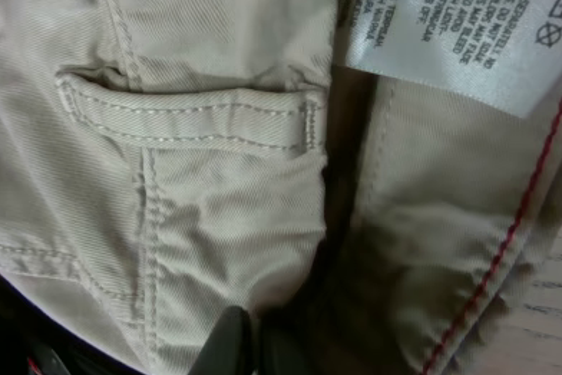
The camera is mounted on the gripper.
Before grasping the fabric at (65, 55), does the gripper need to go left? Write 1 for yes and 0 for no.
1
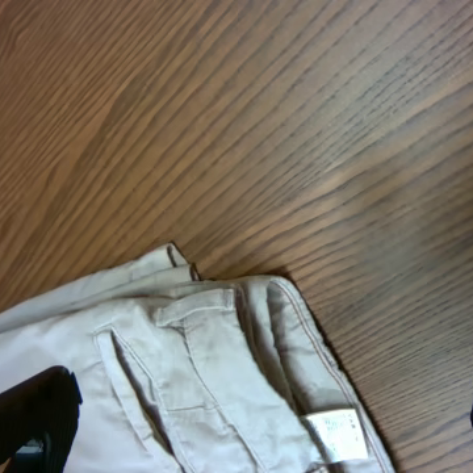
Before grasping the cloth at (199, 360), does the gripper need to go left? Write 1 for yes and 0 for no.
1
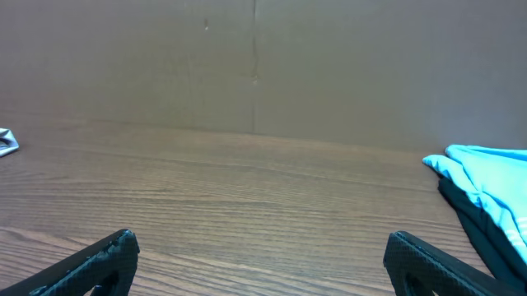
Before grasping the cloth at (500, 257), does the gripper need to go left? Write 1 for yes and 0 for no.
0
